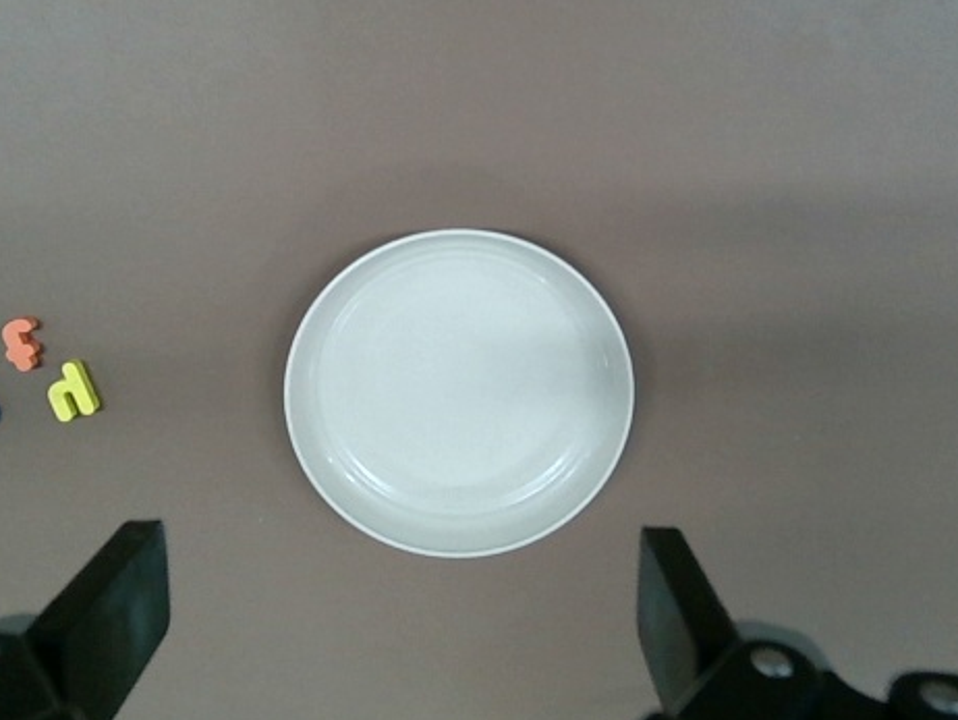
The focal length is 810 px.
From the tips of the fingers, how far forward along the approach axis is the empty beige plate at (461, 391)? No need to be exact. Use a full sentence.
For the fingertips to be even with the empty beige plate at (461, 391), the arm must advance 12 in.

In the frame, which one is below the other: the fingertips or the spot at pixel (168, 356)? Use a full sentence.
The fingertips appear below the spot at pixel (168, 356) in the frame.

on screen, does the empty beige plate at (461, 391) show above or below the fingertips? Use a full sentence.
The empty beige plate at (461, 391) appears above the fingertips in the shot.

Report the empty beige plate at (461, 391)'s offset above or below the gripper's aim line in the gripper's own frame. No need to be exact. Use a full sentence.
In gripper coordinates, the vertical correction needed to align with the empty beige plate at (461, 391) is 2 in down.

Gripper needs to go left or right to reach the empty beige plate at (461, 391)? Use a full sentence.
Relative to the gripper, the empty beige plate at (461, 391) is on the right.

